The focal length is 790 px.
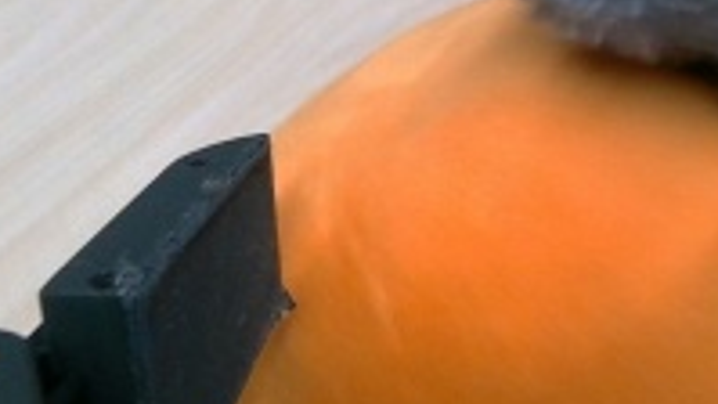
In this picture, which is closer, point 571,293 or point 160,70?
point 571,293

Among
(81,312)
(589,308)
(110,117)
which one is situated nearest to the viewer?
(81,312)

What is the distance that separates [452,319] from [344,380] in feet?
0.049

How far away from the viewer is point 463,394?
99mm

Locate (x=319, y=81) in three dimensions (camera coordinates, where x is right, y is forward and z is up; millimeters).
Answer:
(-13, 272, 42)

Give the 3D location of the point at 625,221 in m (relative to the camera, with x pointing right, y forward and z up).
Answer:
(0.034, 0.096, -0.003)

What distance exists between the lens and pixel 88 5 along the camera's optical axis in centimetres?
32.4

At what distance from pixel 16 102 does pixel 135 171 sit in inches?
2.48

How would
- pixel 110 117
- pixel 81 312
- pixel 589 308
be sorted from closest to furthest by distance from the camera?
pixel 81 312, pixel 589 308, pixel 110 117

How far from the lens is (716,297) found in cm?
8.9

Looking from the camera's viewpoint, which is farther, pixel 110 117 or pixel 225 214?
pixel 110 117

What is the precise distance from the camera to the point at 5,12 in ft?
1.081

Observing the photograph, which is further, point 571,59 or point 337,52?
point 337,52

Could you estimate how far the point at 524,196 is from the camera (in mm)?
102

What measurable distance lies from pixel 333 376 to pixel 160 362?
0.105 feet

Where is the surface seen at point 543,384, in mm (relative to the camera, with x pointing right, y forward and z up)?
(22, 93, -22)

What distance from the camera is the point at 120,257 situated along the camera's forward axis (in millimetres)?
74

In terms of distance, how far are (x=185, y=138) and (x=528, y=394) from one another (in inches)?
7.47

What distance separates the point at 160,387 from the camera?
0.237ft

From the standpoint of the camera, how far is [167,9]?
31.5 cm

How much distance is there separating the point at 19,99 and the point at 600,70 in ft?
0.786

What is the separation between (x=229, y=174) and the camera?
0.290ft

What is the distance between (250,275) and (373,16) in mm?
217
